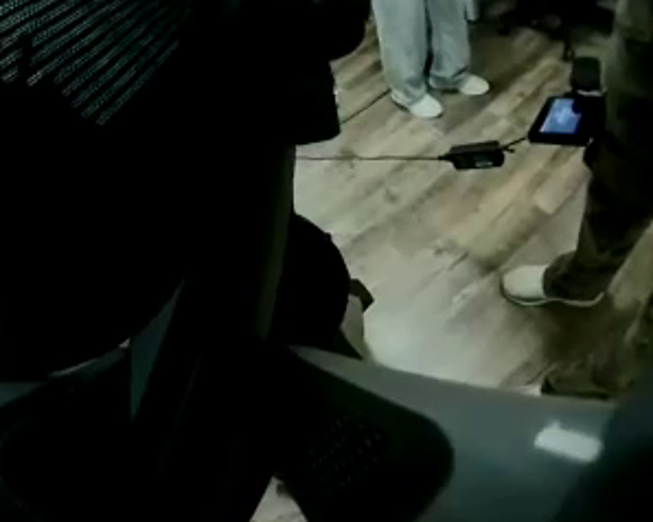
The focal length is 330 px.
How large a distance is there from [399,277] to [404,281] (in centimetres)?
2.1

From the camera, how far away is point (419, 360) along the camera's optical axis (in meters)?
1.02

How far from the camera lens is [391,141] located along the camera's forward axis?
1.43m

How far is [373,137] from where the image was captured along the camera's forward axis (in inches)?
57.68

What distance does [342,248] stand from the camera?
124.9 centimetres

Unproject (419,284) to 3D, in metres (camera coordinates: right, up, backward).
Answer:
(0.297, -0.076, -1.130)

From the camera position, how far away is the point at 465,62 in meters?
1.42

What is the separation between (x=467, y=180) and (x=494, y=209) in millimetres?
149

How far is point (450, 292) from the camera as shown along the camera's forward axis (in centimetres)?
109.4

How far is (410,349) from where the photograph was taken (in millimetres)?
1043

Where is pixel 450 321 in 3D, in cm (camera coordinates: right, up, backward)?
(37.0, -18.1, -105.3)

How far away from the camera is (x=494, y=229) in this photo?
1.15 metres

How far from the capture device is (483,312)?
104.2cm

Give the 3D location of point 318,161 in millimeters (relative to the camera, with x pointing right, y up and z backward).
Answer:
(-19, 439, -1470)

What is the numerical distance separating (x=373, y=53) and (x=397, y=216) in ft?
3.70
